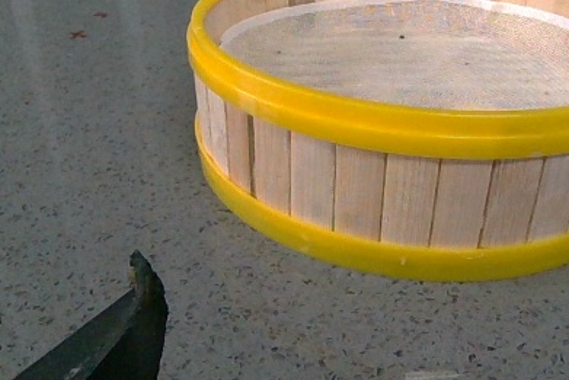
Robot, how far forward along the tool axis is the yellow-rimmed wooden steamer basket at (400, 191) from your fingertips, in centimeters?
8.8

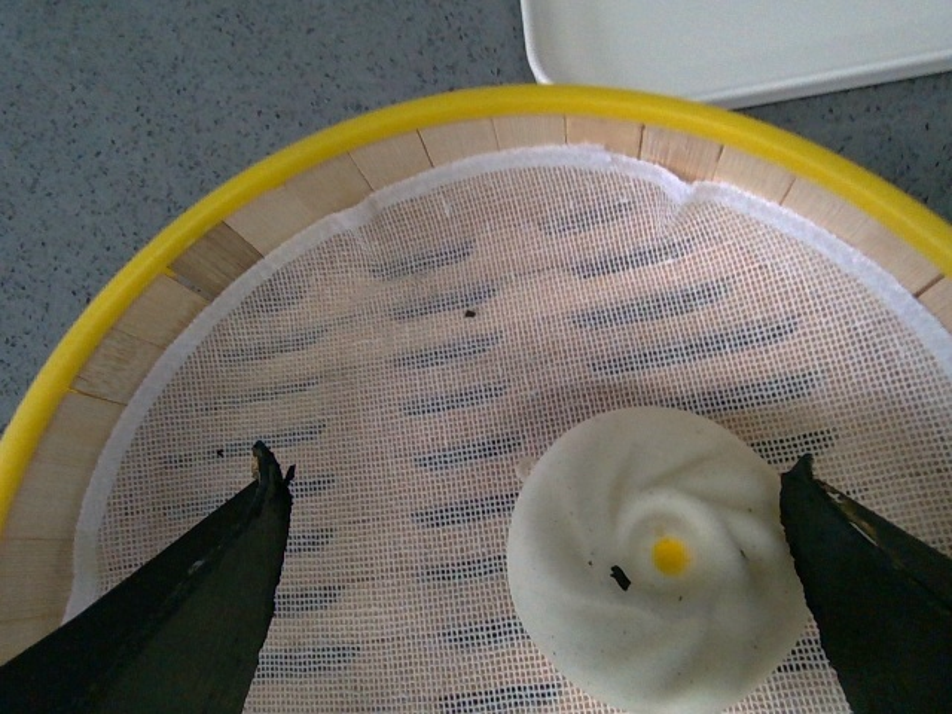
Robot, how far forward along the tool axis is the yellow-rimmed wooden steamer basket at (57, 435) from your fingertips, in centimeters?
2.8

